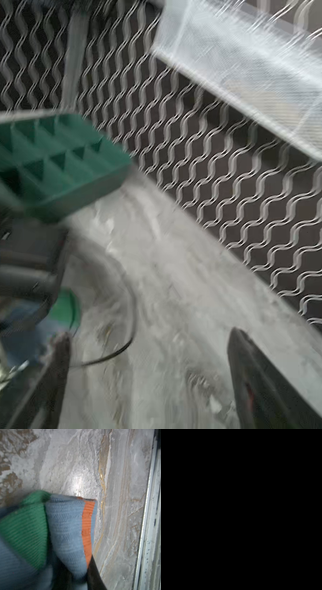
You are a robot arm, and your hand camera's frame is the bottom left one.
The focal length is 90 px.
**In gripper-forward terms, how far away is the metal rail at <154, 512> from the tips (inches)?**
3.4 in more.

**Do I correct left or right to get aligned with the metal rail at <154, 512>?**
My answer: right.

